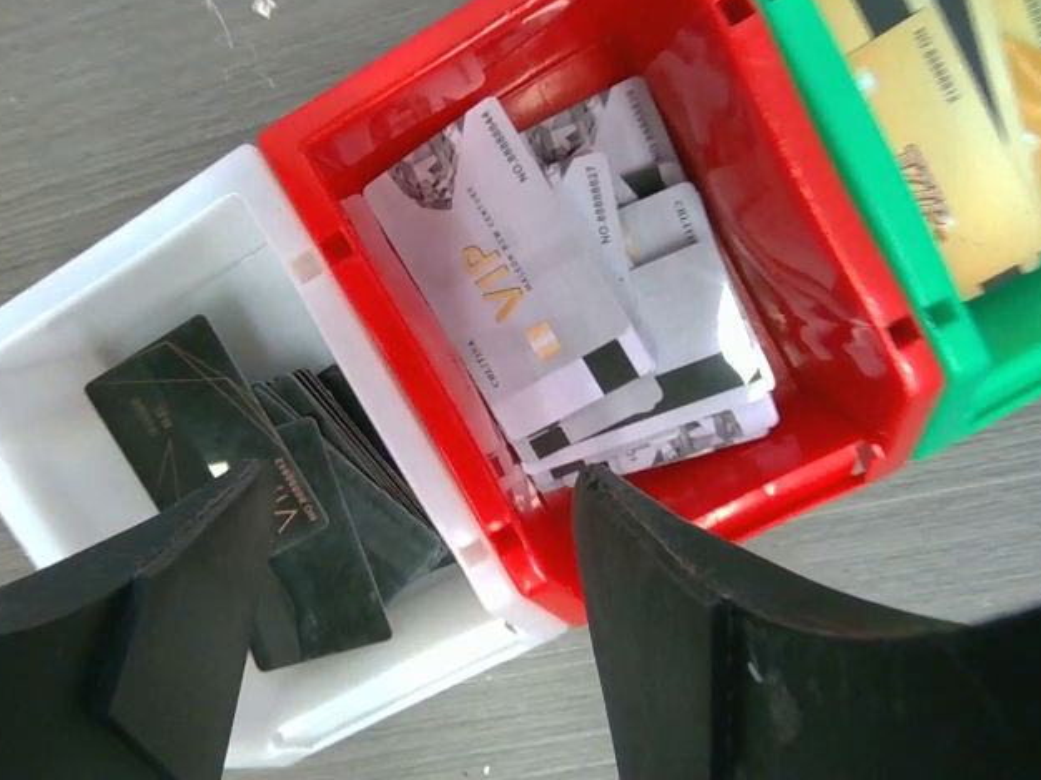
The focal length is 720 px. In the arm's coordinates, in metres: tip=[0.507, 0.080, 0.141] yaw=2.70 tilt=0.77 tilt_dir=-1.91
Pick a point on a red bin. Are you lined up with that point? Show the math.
Red bin: pixel (832, 298)
Going straight down, the gripper lands at: (434, 441)
Offset right in the picture ≈ 0.104 m
Offset up in the picture ≈ 0.037 m
Picture right, in the arm's axes = (cos(yaw), sin(yaw)) = (cos(2.70), sin(2.70)) = (-0.904, 0.427)
Picture up, in the arm's axes = (-sin(yaw), cos(yaw)) = (-0.427, -0.904)
Move = offset right × picture right + offset up × picture up = 0.104 × (-0.904, 0.427) + 0.037 × (-0.427, -0.904) = (-0.110, 0.011) m
Goal = tip + move = (0.507, 0.080) + (-0.110, 0.011) = (0.397, 0.091) m
Length of the move = √((-0.110)² + 0.011²) = 0.111 m
Lined up (within 0.02 m)? 0.111 ≥ 0.02, so no
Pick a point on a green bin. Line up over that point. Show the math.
Green bin: pixel (1033, 340)
Going straight down, the gripper lands at: (434, 441)
Offset right in the picture ≈ 0.172 m
Offset up in the picture ≈ 0.026 m
Picture right, in the arm's axes = (cos(yaw), sin(yaw)) = (cos(2.70), sin(2.70)) = (-0.904, 0.427)
Picture up, in the arm's axes = (-sin(yaw), cos(yaw)) = (-0.427, -0.904)
Move = offset right × picture right + offset up × picture up = 0.172 × (-0.904, 0.427) + 0.026 × (-0.427, -0.904) = (-0.167, 0.050) m
Goal = tip + move = (0.507, 0.080) + (-0.167, 0.050) = (0.340, 0.130) m
Length of the move = √((-0.167)² + 0.050²) = 0.174 m
Lined up to begin with (within 0.02 m)? 0.174 ≥ 0.02, so no
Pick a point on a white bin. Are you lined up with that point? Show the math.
White bin: pixel (69, 340)
Going straight down, the gripper lands at: (434, 441)
Offset right in the picture ≈ -0.116 m
Offset up in the picture ≈ 0.026 m
Picture right, in the arm's axes = (cos(yaw), sin(yaw)) = (cos(2.70), sin(2.70)) = (-0.904, 0.427)
Picture up, in the arm's axes = (-sin(yaw), cos(yaw)) = (-0.427, -0.904)
Move = offset right × picture right + offset up × picture up = -0.116 × (-0.904, 0.427) + 0.026 × (-0.427, -0.904) = (0.094, -0.073) m
Goal = tip + move = (0.507, 0.080) + (0.094, -0.073) = (0.601, 0.007) m
Length of the move = √(0.094² + (-0.073)²) = 0.119 m
Lined up (within 0.02 m)? 0.119 ≥ 0.02, so no
